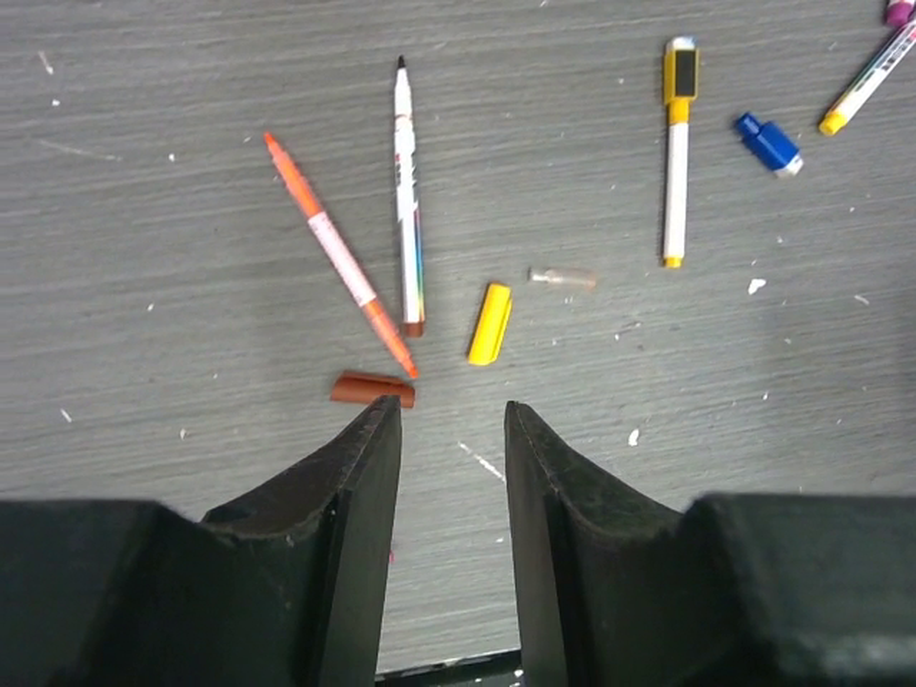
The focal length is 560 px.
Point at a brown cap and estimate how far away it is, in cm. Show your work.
Pixel: (354, 387)
Edges: (333, 385), (414, 394)
Apparent size = √((414 − 333)² + (394 − 385)²) = 81 px
Physical size ≈ 4.1 cm
Distance = focal length × physical size / apparent size = 560 × 4.1 / 81 = 28.3 cm
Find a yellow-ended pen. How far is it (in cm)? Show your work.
Pixel: (681, 56)
Edges: (680, 265), (682, 38)
Apparent size = √((682 − 680)² + (265 − 38)²) = 227 px
Physical size ≈ 11.2 cm
Distance = focal length × physical size / apparent size = 560 × 11.2 / 227 = 27.6 cm
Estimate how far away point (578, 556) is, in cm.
6.1
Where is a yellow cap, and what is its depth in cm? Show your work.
Pixel: (497, 301)
Edges: (480, 365), (503, 285)
Apparent size = √((503 − 480)² + (365 − 285)²) = 83 px
Physical size ≈ 4.2 cm
Distance = focal length × physical size / apparent size = 560 × 4.2 / 83 = 28.3 cm
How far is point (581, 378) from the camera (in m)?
0.30
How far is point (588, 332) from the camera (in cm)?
29.8
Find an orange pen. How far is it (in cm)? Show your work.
Pixel: (325, 232)
Edges: (265, 134), (415, 377)
Apparent size = √((415 − 265)² + (377 − 134)²) = 286 px
Physical size ≈ 13.8 cm
Distance = focal length × physical size / apparent size = 560 × 13.8 / 286 = 27.0 cm
